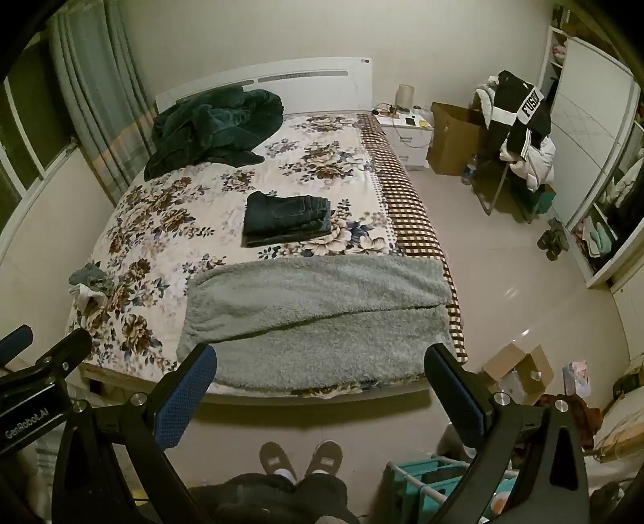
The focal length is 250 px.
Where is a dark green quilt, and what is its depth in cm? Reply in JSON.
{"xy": [220, 126], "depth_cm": 136.7}
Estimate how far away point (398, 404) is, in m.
1.151
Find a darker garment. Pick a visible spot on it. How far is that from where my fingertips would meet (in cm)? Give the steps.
Where the fingertips would meet: pixel (325, 340), depth: about 12.9 cm
Darker garment: pixel (273, 219), depth: about 101.0 cm
Forward = object depth - fingertip depth = 101.0 - 12.9 = 88.1 cm
Right of the fingertips: about -20.9 cm
Down from the fingertips: about -26.2 cm
Straight-line distance = sqrt(forward^2 + right^2 + down^2) = sqrt(88.1^2 + (-20.9)^2 + (-26.2)^2) = 94.3 cm
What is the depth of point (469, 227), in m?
1.797
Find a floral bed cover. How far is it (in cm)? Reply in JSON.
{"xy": [175, 226], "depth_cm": 115.7}
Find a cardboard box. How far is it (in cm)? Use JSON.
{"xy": [459, 128], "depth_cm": 167.0}
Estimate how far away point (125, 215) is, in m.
1.246
